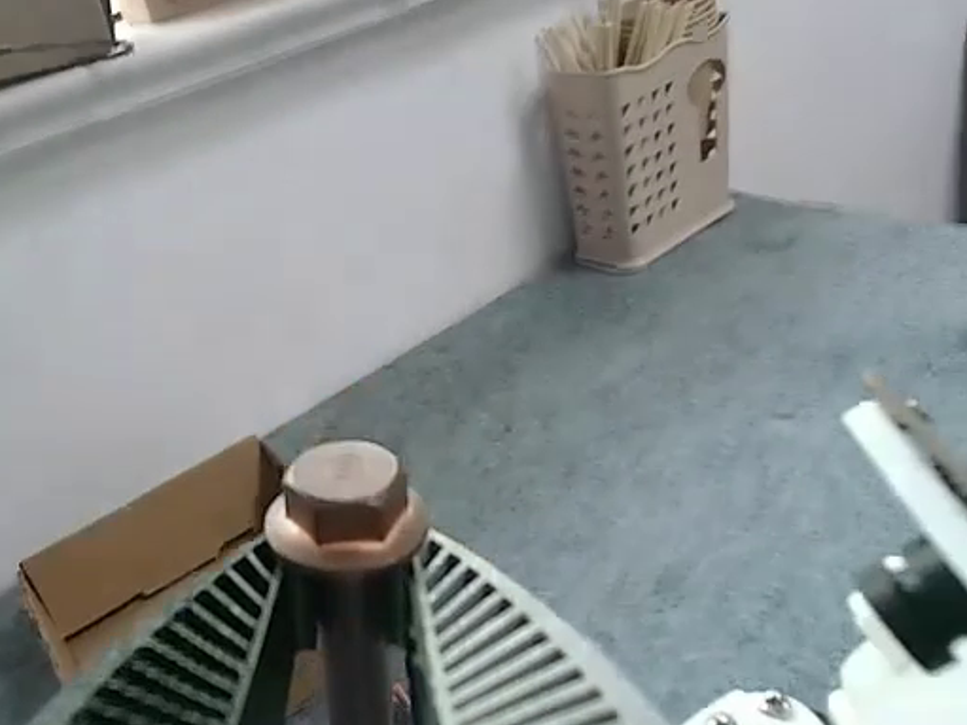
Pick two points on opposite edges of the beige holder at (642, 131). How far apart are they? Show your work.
Physical size ≈ 14.0 cm
Opposite edges: (563, 162), (727, 134)
Apparent size = √((727 - 563)² + (162 - 134)²) = 166 px
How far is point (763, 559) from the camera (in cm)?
41.7
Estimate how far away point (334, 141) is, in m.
0.576
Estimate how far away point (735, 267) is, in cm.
66.6
